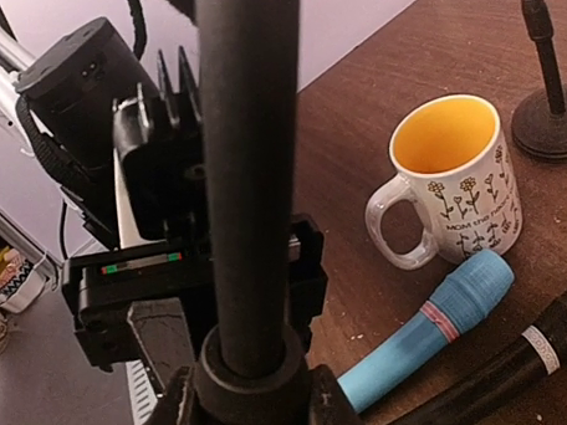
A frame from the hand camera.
Suppose the robot wants the light blue microphone to leave its view as fast as possible. Should it rotate the camera left or right? left
For a grab at the centre of this view, which way should the robot correct to get the light blue microphone, right or left? right
As seen from the camera, a string stretched from the gripper to the cream mug would run in which direction, right or left? right
